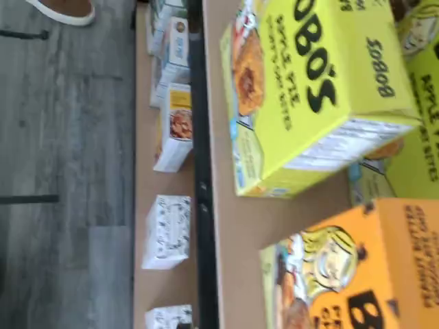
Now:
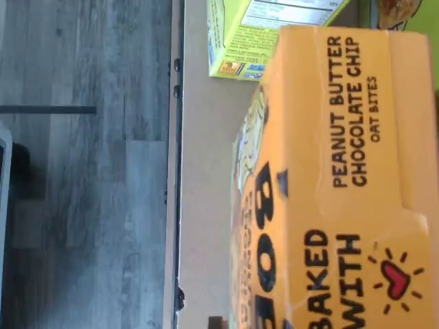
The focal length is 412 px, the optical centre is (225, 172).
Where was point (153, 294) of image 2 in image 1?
out of view
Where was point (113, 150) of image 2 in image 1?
[76, 238]
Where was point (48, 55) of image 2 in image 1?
[10, 146]
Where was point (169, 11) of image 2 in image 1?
[130, 104]
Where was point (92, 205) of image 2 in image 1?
[54, 297]
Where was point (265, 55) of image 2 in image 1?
[289, 183]
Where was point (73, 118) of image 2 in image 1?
[34, 207]
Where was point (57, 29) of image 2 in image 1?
[20, 121]
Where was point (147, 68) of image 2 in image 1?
[110, 156]
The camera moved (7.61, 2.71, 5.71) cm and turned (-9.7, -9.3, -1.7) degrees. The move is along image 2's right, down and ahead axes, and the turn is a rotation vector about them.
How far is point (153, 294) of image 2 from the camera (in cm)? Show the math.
In image 1: out of view, so can't triangulate
Depth by eye ≈ 93.7 cm
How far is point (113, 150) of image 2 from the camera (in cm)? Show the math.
In image 1: (76, 238)
Lens distortion: small
Without the rotation = (76, 238) rotated by (9.7, 9.3, 1.7) degrees = (149, 163)
Disparity in x = 149 − 113 = 36 px
Pixels from centre = 149 − 225 = -76 px
Depth = (focal length × move right − pixels from centre × move ahead) / disparity = (412 × 7.61 − (-76) × 5.71) / 36 = (3135.32 − (-433.96)) / 36 = 3569.28 / 36 = 99.1 cm
